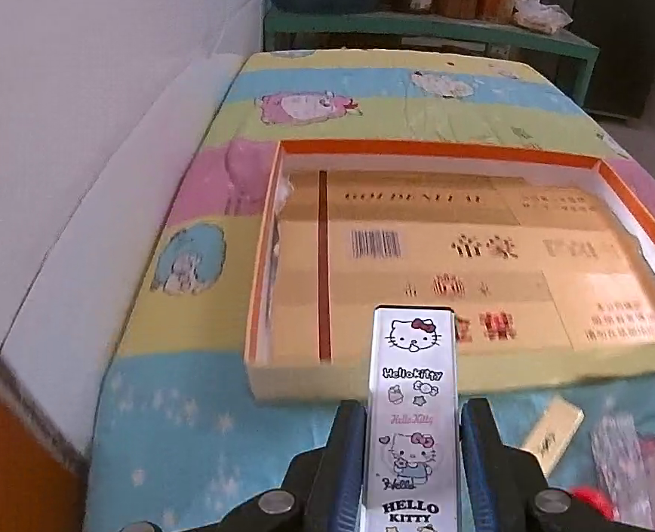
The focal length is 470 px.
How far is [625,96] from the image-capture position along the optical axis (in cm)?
186.3

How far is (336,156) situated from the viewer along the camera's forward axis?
1.269 ft

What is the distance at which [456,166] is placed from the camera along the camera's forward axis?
391 mm

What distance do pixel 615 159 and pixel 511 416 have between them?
0.398 metres

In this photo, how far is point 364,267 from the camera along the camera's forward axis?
30.0 cm

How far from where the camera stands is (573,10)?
1599 millimetres

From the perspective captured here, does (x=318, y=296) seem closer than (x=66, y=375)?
No

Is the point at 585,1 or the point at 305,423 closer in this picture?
the point at 305,423

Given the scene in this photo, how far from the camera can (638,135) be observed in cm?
185.8

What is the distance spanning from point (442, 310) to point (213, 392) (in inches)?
5.74

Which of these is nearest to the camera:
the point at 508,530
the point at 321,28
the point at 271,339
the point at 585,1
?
the point at 508,530

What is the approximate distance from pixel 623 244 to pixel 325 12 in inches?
34.01

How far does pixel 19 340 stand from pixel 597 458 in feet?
0.923

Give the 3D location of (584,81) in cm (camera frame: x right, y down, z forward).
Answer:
(63.5, -49.0, 99.2)

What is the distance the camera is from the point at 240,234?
0.336m

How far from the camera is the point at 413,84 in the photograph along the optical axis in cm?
59.2

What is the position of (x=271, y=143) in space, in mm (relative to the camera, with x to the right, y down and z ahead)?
(-58, -119, 445)

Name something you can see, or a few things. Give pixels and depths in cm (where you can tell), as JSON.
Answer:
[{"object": "quilt", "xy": [180, 408], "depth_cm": 22.7}, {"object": "Hello Kitty box", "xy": [414, 431], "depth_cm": 11.3}, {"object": "red cap", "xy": [591, 499]}, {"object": "shallow tray", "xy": [560, 269], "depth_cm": 29.8}, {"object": "white wall", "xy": [105, 69], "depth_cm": 24.9}, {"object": "clear plastic tube", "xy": [622, 465]}]
